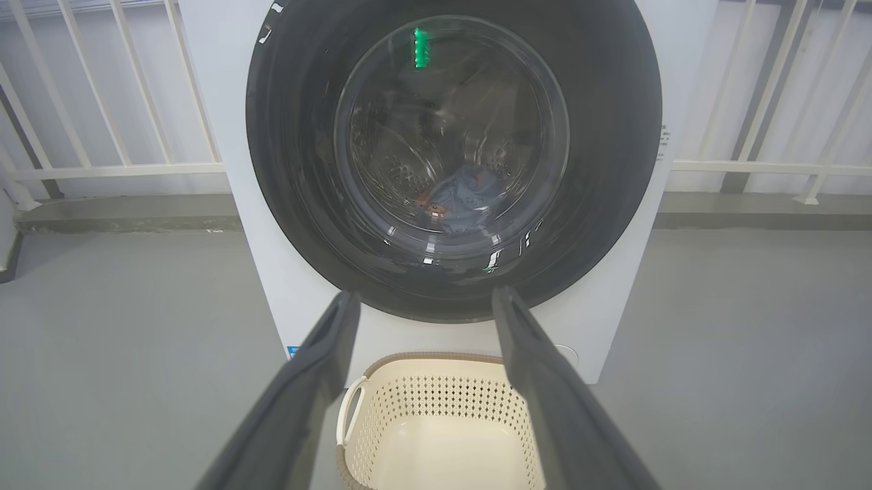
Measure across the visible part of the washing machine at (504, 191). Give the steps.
Actual size: about 57.9 cm
Endpoints: (233, 191), (662, 191)
Size in the image = 662 - 233 = 429 px
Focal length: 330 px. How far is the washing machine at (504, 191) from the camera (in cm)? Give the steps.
Depth = focal length * actual size / size in the image = 330 * 57.9 / 429 = 44.5 cm
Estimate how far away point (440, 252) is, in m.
0.496
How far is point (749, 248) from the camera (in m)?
1.104
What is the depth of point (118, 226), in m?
1.107
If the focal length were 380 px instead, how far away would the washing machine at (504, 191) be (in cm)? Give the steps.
Depth = focal length * actual size / size in the image = 380 * 57.9 / 429 = 51.3 cm
